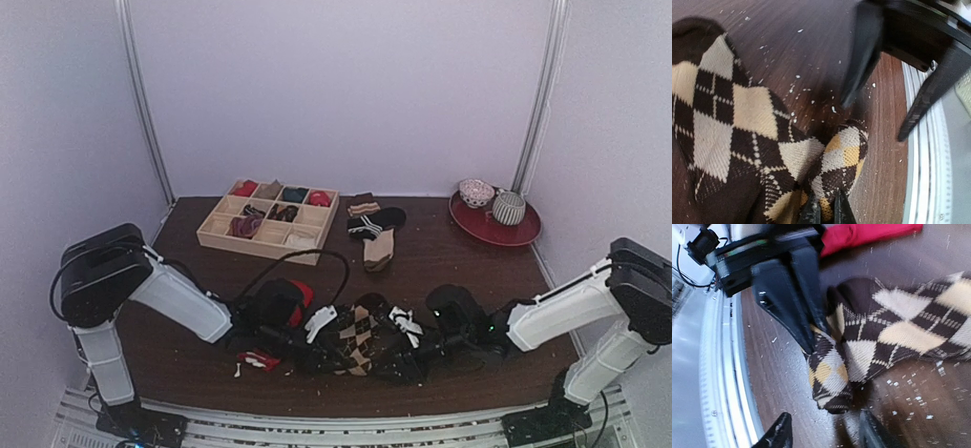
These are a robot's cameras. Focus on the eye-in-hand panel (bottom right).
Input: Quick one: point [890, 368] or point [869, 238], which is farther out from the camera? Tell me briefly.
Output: Of point [869, 238] and point [890, 368], the one sitting further away is point [869, 238].
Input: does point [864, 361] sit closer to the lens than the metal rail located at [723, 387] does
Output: Yes.
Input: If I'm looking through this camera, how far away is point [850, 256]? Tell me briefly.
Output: Point [850, 256] has a depth from the camera of 19.0 centimeters.
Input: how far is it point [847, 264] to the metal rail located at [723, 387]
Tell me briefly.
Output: Point [847, 264] and the metal rail located at [723, 387] sit about 24.8 centimeters from each other.
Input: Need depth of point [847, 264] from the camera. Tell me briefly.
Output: Relative to the camera, point [847, 264] sits at a depth of 18.6 centimeters.
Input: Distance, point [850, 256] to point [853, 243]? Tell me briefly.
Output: The 3D distance between point [850, 256] and point [853, 243] comes to 1.8 centimeters.
